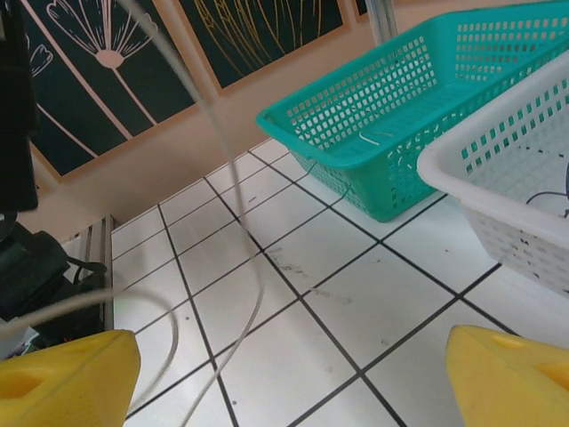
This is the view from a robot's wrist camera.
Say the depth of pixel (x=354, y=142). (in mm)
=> 535 millimeters
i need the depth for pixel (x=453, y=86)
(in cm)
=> 55.3 centimeters
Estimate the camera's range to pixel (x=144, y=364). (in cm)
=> 35.5 centimeters
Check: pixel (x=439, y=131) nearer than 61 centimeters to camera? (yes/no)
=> yes
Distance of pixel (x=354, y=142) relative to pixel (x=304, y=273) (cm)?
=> 25.5 centimeters
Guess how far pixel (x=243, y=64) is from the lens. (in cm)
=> 71.0 centimeters
